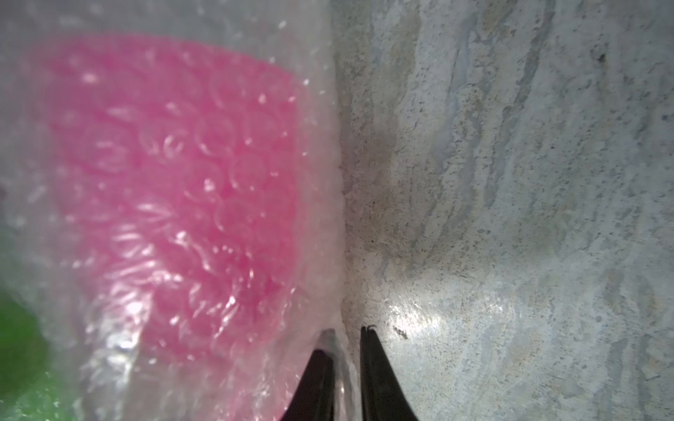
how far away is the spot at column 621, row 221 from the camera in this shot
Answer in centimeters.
10.4 cm

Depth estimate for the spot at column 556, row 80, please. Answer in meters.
0.104 m

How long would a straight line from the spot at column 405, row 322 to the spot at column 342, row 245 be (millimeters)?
54 mm

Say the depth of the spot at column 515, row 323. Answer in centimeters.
11.9 cm

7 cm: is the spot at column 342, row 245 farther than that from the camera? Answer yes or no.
yes

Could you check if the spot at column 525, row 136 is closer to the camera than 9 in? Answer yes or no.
yes

